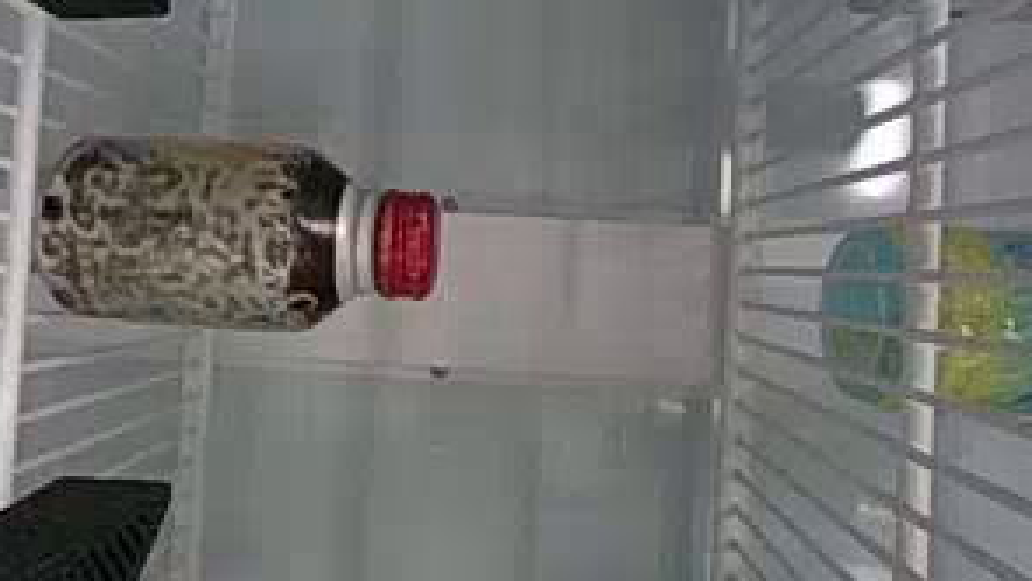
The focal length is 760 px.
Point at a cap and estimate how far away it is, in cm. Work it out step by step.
Pixel: (404, 246)
Edge pixels: (407, 194), (407, 299)
Apparent size = 299 − 194 = 105 px
Physical size ≈ 3.5 cm
Distance from the camera = focal length × physical size ÷ apparent size = 760 × 3.5 ÷ 105 = 25.3 cm
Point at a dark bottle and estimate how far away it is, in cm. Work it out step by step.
Pixel: (201, 232)
Edge pixels: (40, 223), (434, 247)
Apparent size = √((434 − 40)² + (247 − 223)²) = 395 px
Physical size ≈ 12.8 cm
Distance from the camera = focal length × physical size ÷ apparent size = 760 × 12.8 ÷ 395 = 24.6 cm
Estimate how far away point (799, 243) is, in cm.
36.7
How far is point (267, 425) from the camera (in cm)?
42.1
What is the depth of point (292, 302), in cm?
24.6
